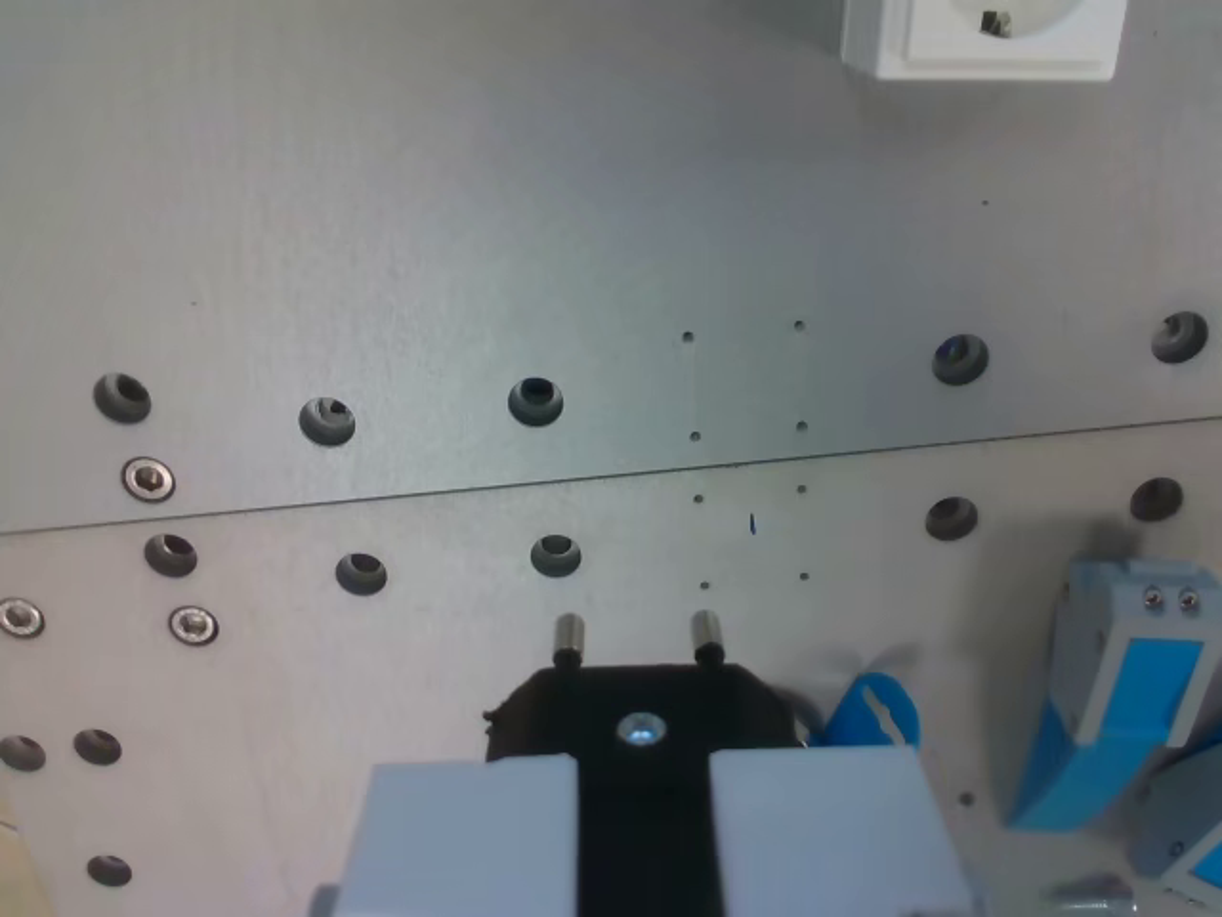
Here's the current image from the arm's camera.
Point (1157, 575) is 28 millimeters above the table.
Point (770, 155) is 0 millimeters above the table.
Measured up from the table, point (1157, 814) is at 15 millimeters.
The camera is 353 millimeters above the table.
